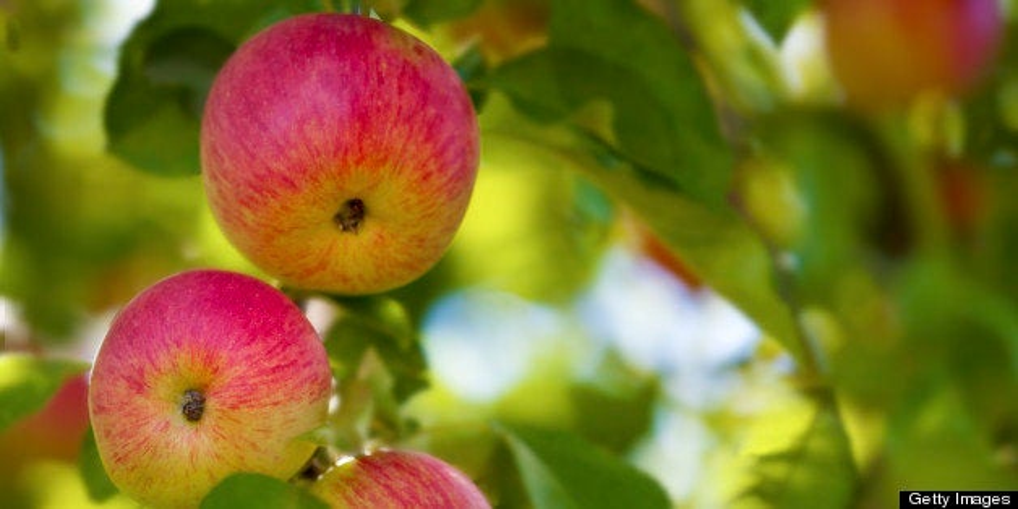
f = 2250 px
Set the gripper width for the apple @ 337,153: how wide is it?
7.1cm

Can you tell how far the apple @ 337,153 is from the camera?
54.5cm

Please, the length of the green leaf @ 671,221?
10.9cm

